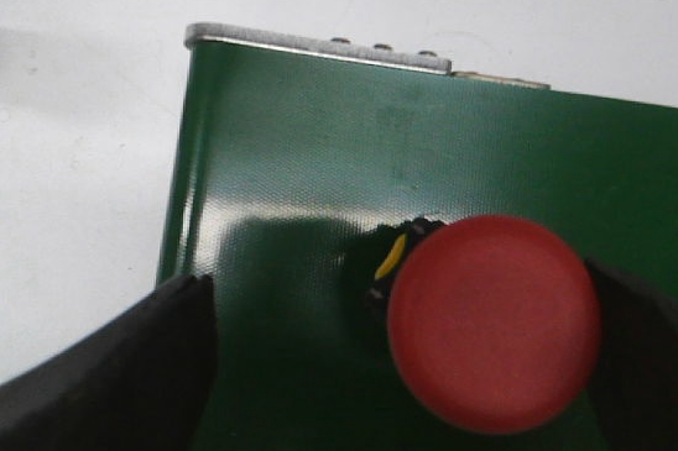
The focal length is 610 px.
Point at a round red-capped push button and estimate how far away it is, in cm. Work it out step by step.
Position in the image: (494, 323)
Edge pixels: (479, 217), (491, 434)
Apparent size = √((491 - 479)² + (434 - 217)²) = 217 px
Actual size ≈ 3.8 cm
Distance = focal length × actual size / apparent size = 610 × 3.8 / 217 = 10.7 cm
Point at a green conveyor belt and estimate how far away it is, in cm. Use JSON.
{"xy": [617, 177], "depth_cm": 19.2}
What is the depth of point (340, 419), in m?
0.173
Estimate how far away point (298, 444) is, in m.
0.171
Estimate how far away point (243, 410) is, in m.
0.170
